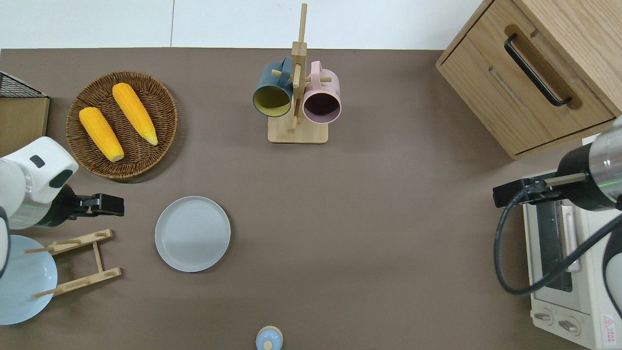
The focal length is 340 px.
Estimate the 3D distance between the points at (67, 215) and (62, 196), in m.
0.032
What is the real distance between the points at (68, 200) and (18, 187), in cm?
9.5
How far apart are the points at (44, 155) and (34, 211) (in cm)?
7.6
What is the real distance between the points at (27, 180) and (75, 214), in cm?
12.8
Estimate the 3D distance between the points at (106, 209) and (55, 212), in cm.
7.1
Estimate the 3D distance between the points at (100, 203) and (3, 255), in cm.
17.0
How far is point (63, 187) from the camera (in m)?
0.508
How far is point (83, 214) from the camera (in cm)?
55.5
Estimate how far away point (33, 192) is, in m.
0.434
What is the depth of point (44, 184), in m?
0.442
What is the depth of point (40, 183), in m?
0.439
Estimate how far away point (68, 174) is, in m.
0.466
